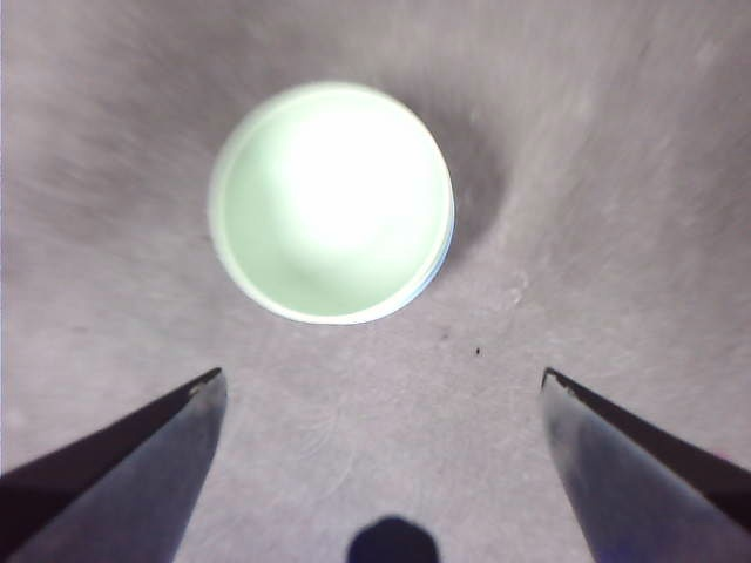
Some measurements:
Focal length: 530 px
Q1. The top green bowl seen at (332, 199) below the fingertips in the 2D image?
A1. No

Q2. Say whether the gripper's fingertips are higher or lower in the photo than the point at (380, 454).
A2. Higher

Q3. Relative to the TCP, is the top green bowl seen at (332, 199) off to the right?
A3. No

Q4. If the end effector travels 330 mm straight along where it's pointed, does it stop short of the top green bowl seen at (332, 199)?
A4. No

